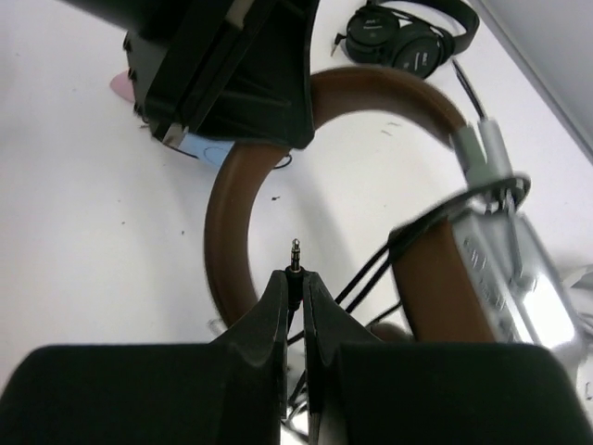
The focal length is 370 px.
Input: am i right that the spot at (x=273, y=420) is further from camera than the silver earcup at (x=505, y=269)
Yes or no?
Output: no
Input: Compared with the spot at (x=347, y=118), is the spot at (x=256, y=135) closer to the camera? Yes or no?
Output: yes
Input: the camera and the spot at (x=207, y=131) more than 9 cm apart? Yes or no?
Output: yes
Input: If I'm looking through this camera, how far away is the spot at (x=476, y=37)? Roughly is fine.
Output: 51 cm or so.
